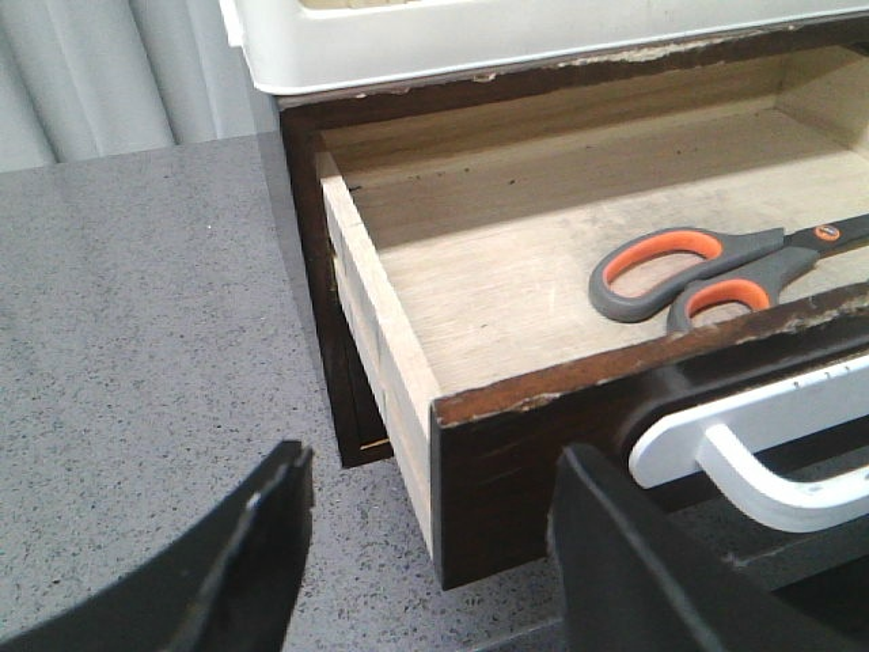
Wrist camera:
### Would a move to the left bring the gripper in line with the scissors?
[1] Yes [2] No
2

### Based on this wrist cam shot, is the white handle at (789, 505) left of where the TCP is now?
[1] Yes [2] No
2

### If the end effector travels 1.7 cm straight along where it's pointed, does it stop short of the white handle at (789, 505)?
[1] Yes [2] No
1

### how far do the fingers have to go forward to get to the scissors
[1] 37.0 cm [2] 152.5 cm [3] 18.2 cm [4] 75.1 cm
3

